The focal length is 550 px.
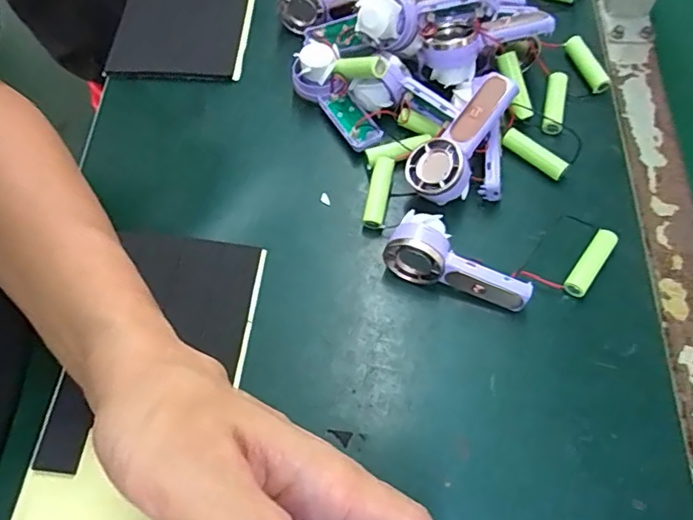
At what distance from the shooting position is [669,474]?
30.7 cm

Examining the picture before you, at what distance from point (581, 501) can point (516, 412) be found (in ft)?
0.19

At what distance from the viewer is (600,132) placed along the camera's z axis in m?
0.42

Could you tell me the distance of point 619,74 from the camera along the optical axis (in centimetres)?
44.3

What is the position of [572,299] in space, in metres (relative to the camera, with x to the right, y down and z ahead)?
(0.147, 0.026, 0.351)

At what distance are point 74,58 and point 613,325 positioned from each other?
0.72 m

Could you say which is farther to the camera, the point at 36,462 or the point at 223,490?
the point at 36,462

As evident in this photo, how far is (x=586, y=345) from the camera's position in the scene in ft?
1.12

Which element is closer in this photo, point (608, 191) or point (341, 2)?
point (608, 191)

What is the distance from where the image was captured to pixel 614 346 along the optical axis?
0.34 metres

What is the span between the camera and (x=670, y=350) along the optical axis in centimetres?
34.0

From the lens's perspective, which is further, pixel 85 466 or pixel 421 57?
pixel 421 57

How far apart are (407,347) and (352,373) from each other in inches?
1.49

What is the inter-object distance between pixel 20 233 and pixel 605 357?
334mm

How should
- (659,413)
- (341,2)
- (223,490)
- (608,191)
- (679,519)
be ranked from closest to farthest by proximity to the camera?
(223,490), (679,519), (659,413), (608,191), (341,2)

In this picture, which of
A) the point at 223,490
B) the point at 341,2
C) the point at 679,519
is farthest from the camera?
the point at 341,2

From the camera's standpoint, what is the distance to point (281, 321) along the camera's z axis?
0.35 m

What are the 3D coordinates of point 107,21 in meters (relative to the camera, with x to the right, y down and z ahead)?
(-0.265, -0.265, 0.623)

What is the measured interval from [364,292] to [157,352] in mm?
168

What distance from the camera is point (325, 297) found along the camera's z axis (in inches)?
14.17

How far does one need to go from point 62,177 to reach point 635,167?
0.38 m

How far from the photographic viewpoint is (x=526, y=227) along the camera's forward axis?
1.240 feet

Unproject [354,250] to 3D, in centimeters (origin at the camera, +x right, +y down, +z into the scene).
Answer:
(0.6, -0.7, 37.8)
